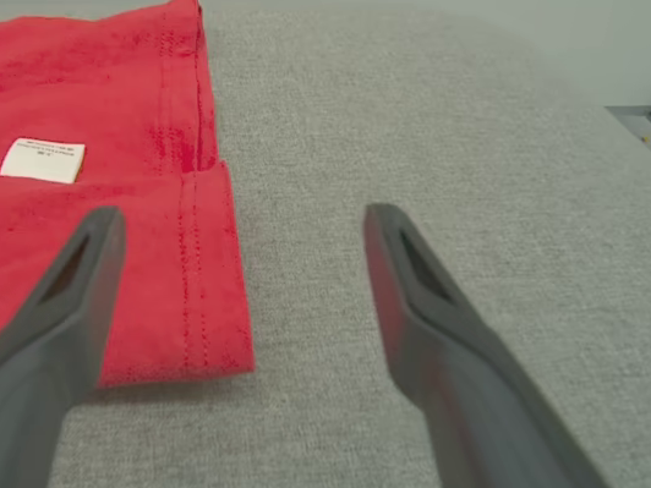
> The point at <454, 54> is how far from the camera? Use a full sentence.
The estimated depth of the point at <454, 54> from the camera is 36 centimetres.
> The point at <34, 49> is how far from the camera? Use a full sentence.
The estimated depth of the point at <34, 49> from the camera is 26 centimetres.
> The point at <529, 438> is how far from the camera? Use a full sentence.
The estimated depth of the point at <529, 438> from the camera is 7 centimetres.
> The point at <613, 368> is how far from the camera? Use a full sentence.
The estimated depth of the point at <613, 368> from the camera is 22 centimetres.
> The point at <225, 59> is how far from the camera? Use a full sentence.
The estimated depth of the point at <225, 59> from the camera is 31 centimetres.
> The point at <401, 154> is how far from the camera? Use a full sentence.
The estimated depth of the point at <401, 154> from the camera is 27 centimetres.
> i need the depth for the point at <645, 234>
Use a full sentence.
The estimated depth of the point at <645, 234> from the camera is 27 centimetres.
